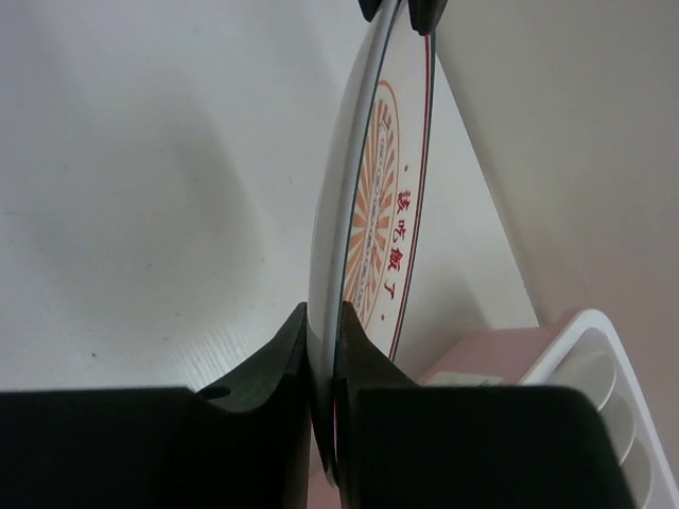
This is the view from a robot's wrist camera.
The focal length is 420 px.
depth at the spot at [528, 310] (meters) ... 0.58
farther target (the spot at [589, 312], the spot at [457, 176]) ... spot at [457, 176]
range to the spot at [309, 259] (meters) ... 0.40
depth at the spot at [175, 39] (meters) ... 0.35
